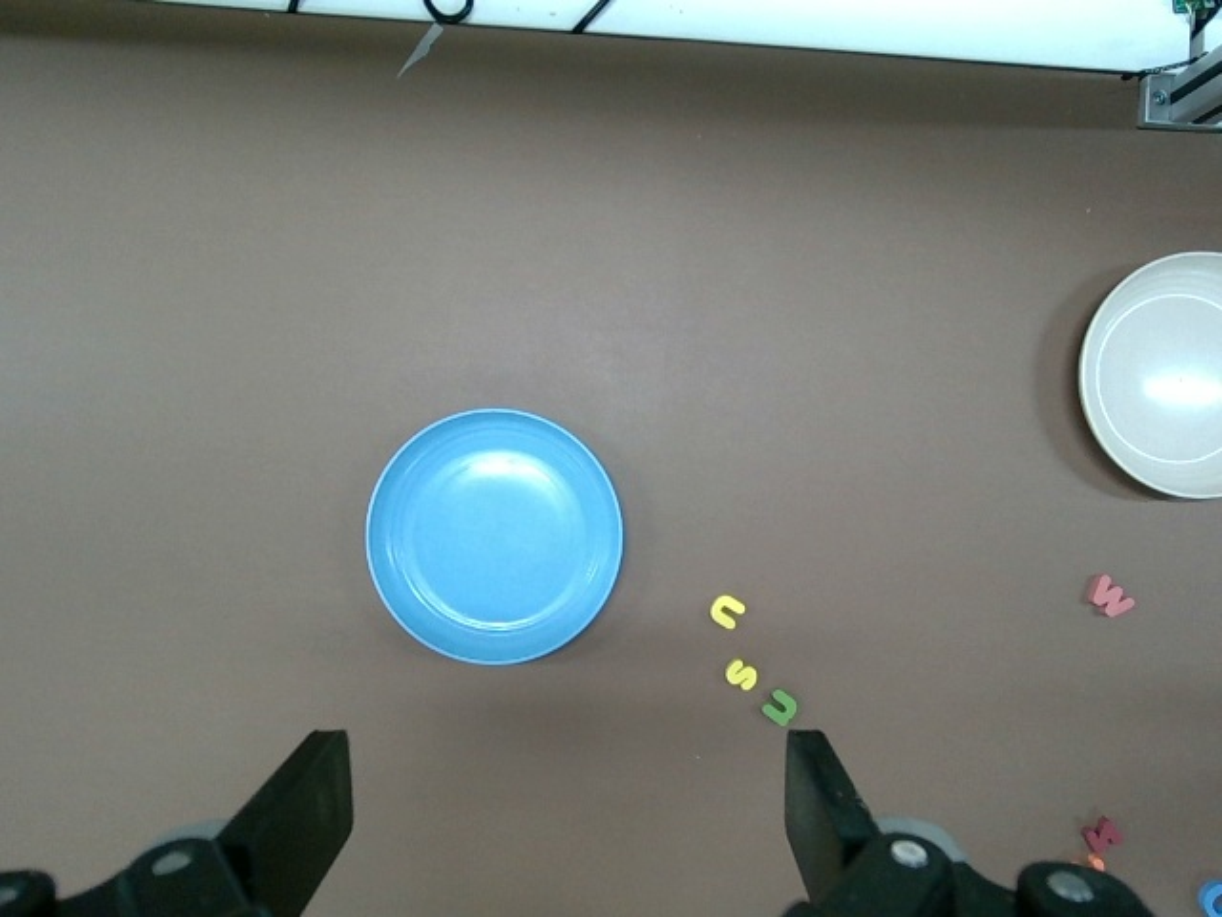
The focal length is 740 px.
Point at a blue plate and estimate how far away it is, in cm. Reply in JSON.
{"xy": [493, 533], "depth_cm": 59.1}
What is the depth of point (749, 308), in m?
0.60
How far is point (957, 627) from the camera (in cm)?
60.4
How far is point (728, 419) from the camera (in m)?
0.60
